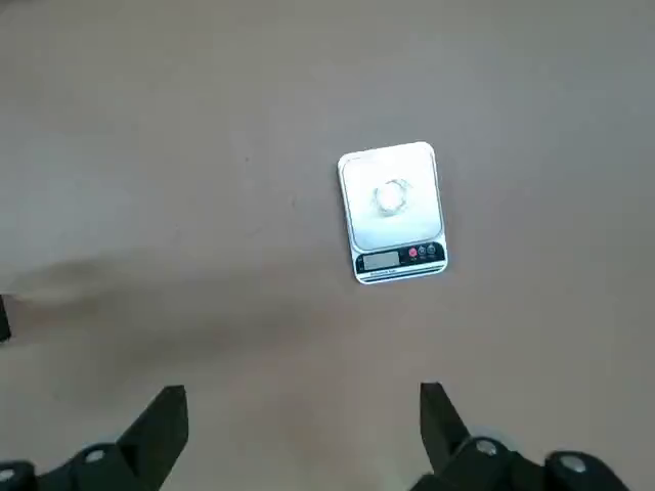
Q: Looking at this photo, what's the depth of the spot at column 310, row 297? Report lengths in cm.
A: 64.6 cm
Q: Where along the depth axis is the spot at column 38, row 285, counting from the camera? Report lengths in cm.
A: 64.5 cm
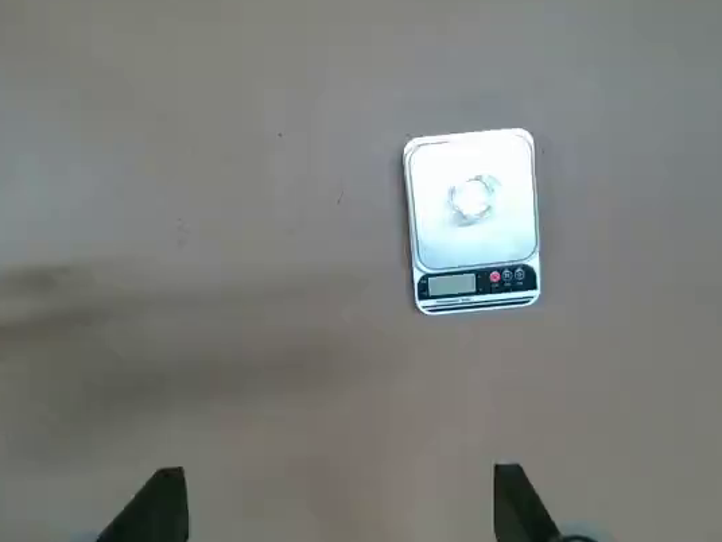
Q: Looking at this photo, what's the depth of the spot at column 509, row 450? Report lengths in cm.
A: 65.0 cm
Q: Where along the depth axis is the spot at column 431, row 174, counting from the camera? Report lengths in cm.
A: 57.9 cm
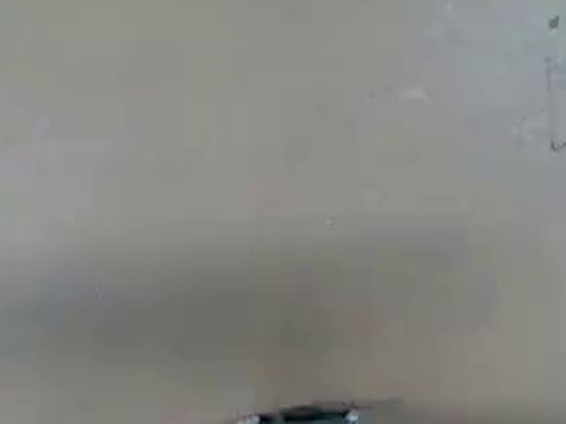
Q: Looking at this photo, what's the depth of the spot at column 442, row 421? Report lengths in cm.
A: 19.0 cm
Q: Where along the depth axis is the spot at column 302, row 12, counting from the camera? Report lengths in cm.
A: 19.1 cm
